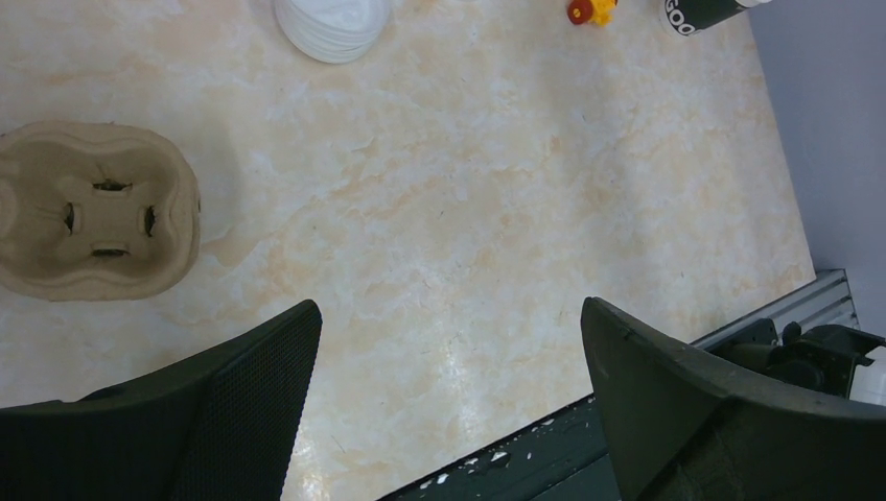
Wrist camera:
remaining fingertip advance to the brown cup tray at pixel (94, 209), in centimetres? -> 13.1
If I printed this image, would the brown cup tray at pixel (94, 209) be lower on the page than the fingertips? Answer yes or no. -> No
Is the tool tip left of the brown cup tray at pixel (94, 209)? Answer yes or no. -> No
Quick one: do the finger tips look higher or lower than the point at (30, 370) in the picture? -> Higher
